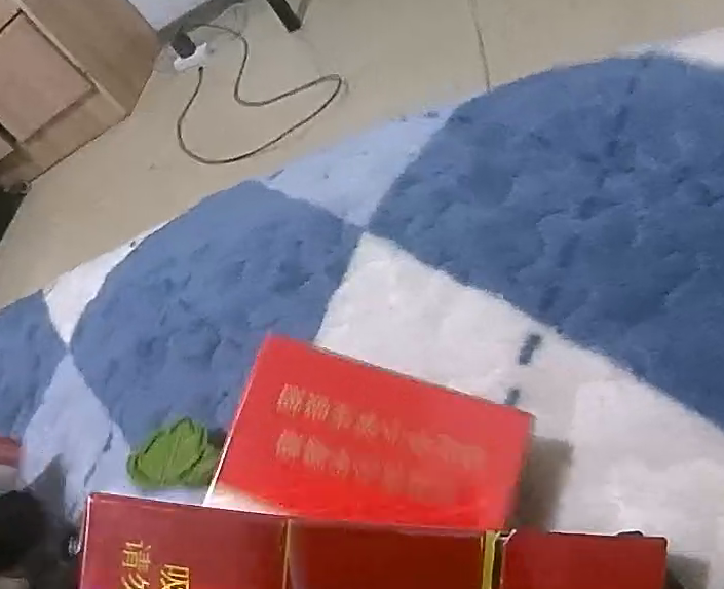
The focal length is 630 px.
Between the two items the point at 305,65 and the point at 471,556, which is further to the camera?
the point at 305,65

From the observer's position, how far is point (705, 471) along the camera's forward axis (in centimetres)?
13.0

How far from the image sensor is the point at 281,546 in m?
0.087

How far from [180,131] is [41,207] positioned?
52.7cm

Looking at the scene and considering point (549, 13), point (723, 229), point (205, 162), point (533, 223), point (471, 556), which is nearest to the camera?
point (471, 556)

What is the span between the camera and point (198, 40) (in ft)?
5.695

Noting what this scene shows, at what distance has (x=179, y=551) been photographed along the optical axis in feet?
0.286

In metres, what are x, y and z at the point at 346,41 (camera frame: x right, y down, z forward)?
(-0.034, -0.561, 1.336)

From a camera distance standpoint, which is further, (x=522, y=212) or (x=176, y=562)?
(x=522, y=212)

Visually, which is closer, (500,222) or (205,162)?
(500,222)

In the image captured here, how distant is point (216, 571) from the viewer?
3.38 inches

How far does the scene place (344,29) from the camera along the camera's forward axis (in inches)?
54.02

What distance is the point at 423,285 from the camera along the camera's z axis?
0.196 m

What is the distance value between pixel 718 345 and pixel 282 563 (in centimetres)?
12.0

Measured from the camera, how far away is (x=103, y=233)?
4.514 ft

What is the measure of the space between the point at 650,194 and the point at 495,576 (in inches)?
5.32

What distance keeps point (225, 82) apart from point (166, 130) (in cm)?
18.6

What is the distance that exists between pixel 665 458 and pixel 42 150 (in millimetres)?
2016

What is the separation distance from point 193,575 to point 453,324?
11.6 centimetres

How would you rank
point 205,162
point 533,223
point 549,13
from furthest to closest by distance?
point 205,162
point 549,13
point 533,223

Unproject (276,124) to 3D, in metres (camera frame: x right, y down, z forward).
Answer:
(-0.172, -0.348, 1.266)

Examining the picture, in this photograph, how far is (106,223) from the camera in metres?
1.394

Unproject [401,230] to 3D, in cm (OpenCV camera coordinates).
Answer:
(1.3, -2.1, 20.9)
